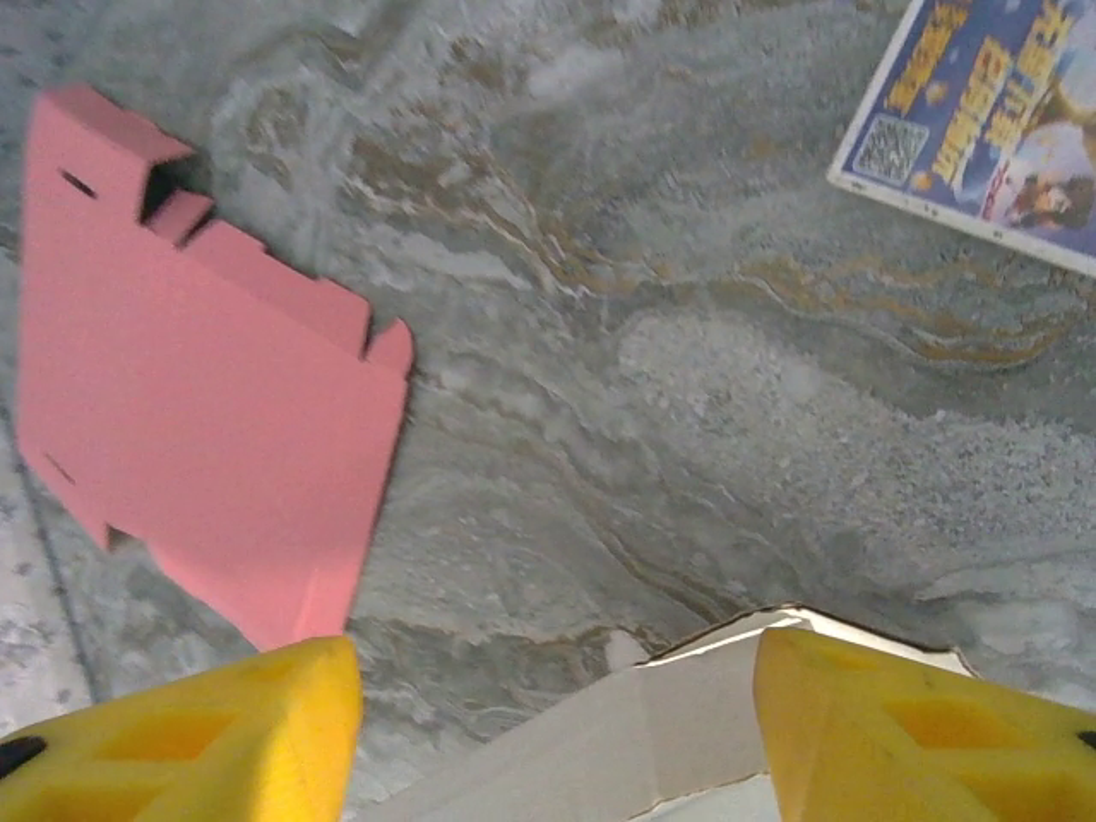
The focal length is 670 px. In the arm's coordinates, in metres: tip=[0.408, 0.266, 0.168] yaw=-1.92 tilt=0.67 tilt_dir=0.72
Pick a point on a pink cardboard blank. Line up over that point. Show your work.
Pink cardboard blank: pixel (211, 411)
Where the gripper would land: (820, 465)
Gap right in the image ≈ -0.307 m
Gap up in the image ≈ 0.003 m
Image right, in the arm's axes = (cos(yaw), sin(yaw)) = (cos(-1.92), sin(-1.92)) = (-0.342, -0.940)
Image up, in the arm's axes = (-sin(yaw), cos(yaw)) = (0.940, -0.342)
Move = gap right × image right + gap up × image up = -0.307 × (-0.342, -0.940) + 0.003 × (0.940, -0.342) = (0.108, 0.288) m
New position = tip + move = (0.408, 0.266) + (0.108, 0.288) = (0.516, 0.554) m
Distance to move = √(0.108² + 0.288²) = 0.308 m
Lined up before moving (within 0.02 m)? 0.308 ≥ 0.02, so no
